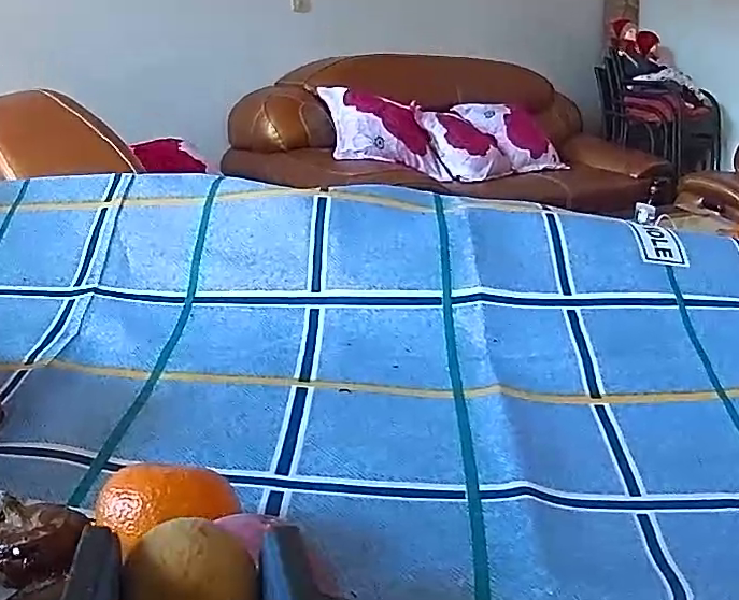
closer to camera: the point at (252, 76) or the point at (696, 67)? -> The point at (252, 76)
the depth at the point at (622, 481)? -> 0.27m
how far behind the point at (656, 503), depth-wise, is the point at (420, 141)? -> 2.28m
Is the point at (328, 54) less than 4.5m away from where the picture was taken? -> Yes
What distance is the point at (604, 198) from the camera at? -> 2.85m
Compute the norm of the vector from the point at (328, 54) to the point at (252, 76). -> 0.41m
